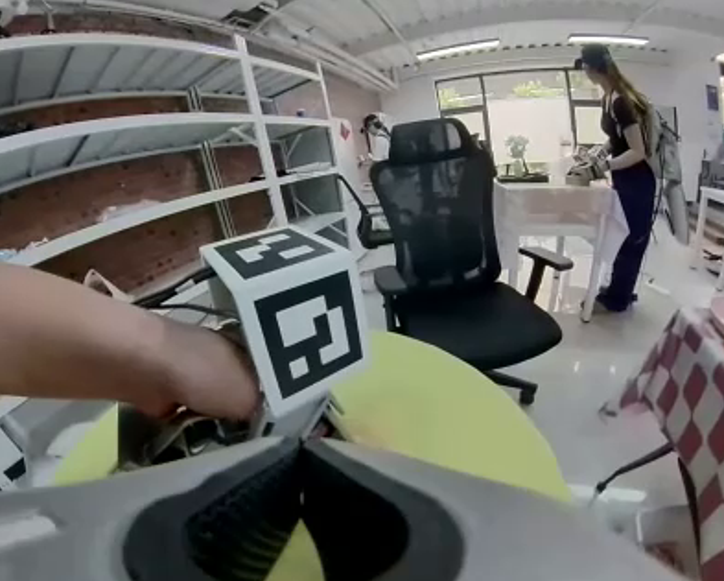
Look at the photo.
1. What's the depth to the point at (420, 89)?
Depth: 4.98 m.
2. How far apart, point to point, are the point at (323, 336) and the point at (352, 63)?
Best guess: 4.72 m.
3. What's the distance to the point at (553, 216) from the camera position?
Around 1.43 m.
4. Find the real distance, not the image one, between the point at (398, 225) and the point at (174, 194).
About 1.61 m.
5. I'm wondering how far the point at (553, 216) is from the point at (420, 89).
Somewhere around 5.01 m.
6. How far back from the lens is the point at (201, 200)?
The depth is 1.23 m.
